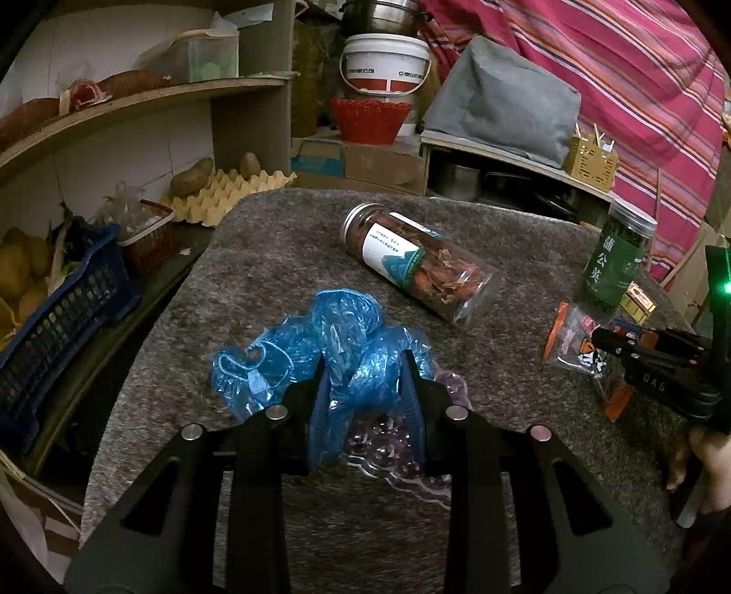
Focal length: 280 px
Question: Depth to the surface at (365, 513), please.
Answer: 11.0 cm.

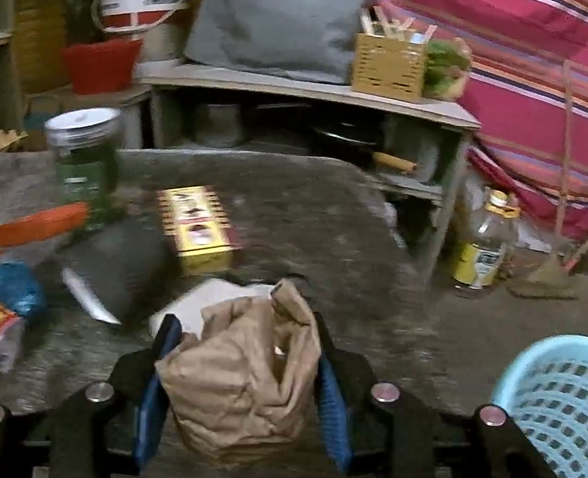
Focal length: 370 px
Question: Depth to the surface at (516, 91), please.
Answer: 101.0 cm.

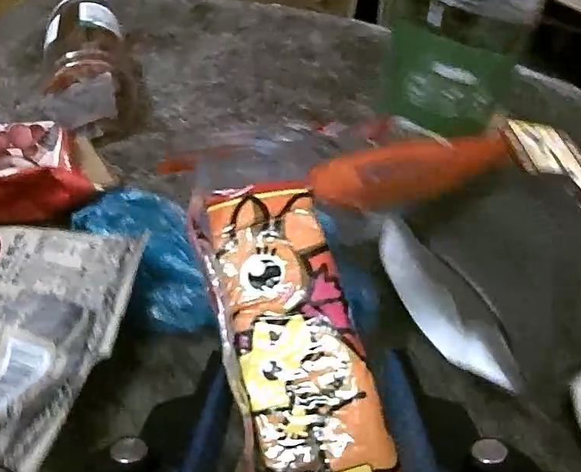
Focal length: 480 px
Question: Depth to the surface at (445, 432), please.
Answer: 8.2 cm.

